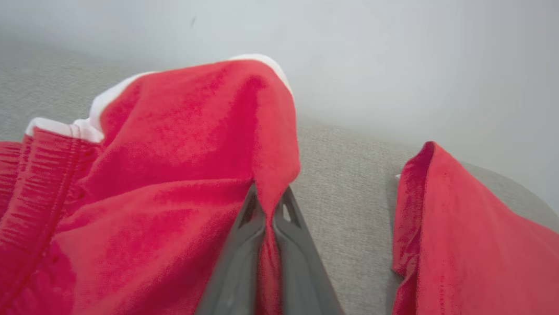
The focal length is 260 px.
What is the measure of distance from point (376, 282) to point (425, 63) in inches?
12.40

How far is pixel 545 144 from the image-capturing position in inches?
14.74

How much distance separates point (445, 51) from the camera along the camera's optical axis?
0.335 m

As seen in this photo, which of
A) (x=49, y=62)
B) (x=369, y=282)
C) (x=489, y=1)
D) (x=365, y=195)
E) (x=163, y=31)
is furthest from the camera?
(x=163, y=31)

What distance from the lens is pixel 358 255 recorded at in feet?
0.515

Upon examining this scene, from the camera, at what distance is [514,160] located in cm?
40.2

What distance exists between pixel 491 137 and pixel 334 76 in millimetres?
260

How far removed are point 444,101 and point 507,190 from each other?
155 mm

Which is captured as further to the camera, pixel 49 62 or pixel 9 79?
pixel 49 62

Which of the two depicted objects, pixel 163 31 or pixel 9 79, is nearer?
pixel 9 79

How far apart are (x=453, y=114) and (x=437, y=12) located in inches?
5.75

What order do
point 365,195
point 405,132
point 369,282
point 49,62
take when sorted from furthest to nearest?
point 405,132
point 49,62
point 365,195
point 369,282

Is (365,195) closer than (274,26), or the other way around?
(365,195)

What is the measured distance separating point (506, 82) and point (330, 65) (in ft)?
0.762

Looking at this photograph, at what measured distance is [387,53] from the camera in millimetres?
352

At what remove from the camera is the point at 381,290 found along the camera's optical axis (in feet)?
0.471

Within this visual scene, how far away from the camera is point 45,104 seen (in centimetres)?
19.8

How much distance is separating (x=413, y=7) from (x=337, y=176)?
0.249m

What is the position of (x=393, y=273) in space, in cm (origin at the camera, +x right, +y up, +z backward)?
(7.1, -7.2, -15.2)

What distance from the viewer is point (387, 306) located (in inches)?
5.41

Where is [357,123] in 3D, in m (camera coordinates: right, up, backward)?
(0.125, 0.055, -0.419)

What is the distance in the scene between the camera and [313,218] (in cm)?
17.0

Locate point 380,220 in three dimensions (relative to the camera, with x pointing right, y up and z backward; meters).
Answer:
(0.073, -0.045, -0.181)
